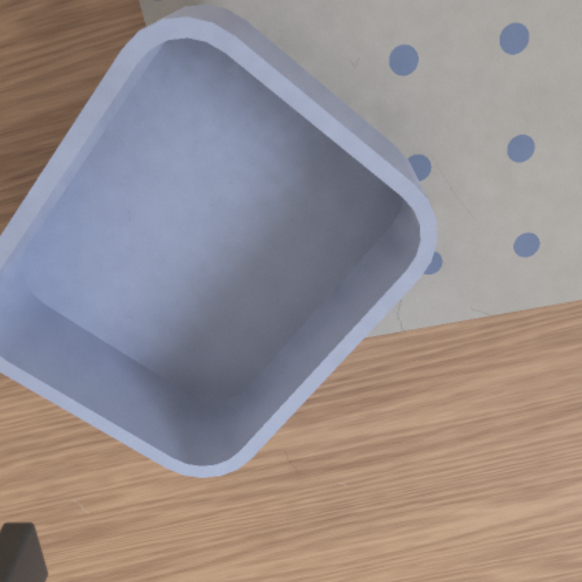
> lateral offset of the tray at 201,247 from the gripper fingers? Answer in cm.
Left by 4.5 centimeters
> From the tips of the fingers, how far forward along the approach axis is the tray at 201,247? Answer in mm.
~140 millimeters
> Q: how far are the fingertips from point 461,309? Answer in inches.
~6.1 inches
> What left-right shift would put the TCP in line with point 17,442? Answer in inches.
Left by 5.0 inches
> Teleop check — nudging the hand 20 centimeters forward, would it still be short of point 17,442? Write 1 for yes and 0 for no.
0
